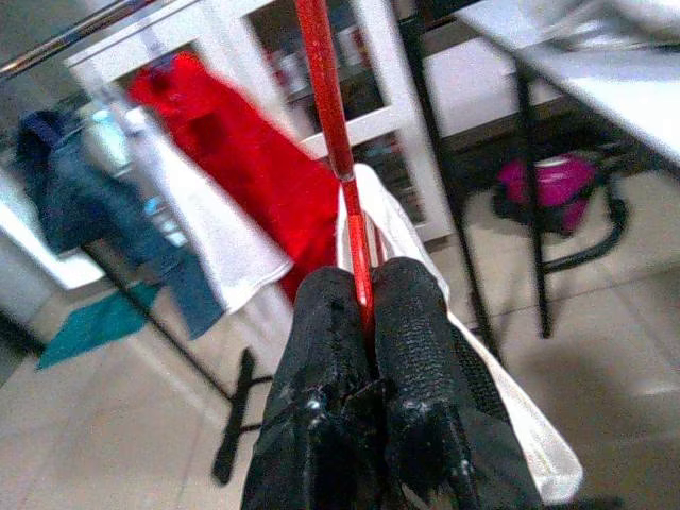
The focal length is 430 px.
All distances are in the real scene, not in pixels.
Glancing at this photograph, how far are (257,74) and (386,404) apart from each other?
964mm

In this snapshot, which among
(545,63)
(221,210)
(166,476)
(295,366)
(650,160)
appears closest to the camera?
(295,366)

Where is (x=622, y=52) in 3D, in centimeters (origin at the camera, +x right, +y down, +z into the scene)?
(22.7, -16.1, 34.5)

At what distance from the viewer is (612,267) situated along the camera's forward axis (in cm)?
104.1

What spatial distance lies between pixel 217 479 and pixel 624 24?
99.1cm

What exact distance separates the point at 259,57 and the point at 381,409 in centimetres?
95.7

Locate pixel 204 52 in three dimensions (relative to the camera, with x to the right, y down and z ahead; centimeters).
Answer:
(-28.0, -41.2, 88.3)

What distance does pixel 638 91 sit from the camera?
1.009ft

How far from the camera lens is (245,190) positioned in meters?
0.575

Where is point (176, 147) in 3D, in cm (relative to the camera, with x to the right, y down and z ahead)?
(-21.0, -13.5, 55.1)

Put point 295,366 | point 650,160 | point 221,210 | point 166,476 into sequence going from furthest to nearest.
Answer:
point 166,476 → point 221,210 → point 650,160 → point 295,366

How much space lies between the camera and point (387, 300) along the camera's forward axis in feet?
0.256

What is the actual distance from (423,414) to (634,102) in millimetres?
333

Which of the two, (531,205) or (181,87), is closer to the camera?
(181,87)

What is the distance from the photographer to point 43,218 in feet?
2.129

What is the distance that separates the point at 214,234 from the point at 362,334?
559 millimetres

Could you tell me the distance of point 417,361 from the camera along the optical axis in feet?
0.205

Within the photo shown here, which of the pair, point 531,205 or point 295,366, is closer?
point 295,366

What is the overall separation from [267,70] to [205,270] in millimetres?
476

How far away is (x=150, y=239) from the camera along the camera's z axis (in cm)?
64.4

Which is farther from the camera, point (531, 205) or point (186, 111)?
point (531, 205)

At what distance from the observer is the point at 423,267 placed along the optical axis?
9.0 cm

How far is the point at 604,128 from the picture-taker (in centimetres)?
31.5
